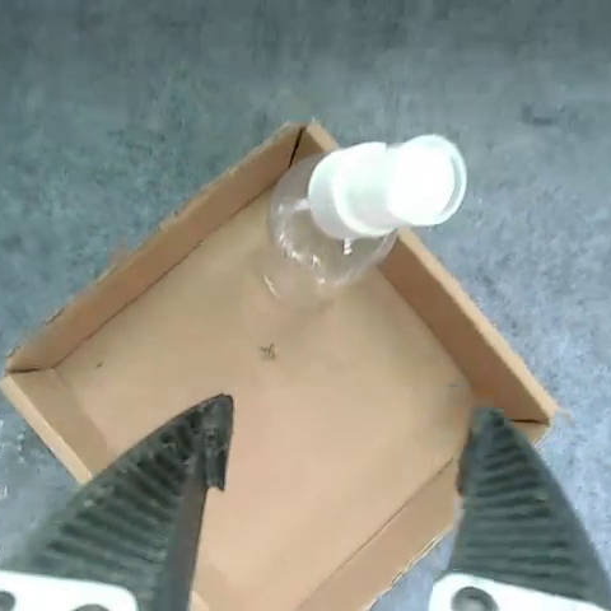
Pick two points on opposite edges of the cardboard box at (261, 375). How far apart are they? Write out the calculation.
Actual size ~ 15.8 cm
Edge pixels: (147, 243), (419, 556)
Size in pixels = sqrt((419 - 147)**2 + (556 - 243)**2) = 415 px
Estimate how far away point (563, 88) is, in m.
0.279
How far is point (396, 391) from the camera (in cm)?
25.9
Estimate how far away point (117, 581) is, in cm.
7.7
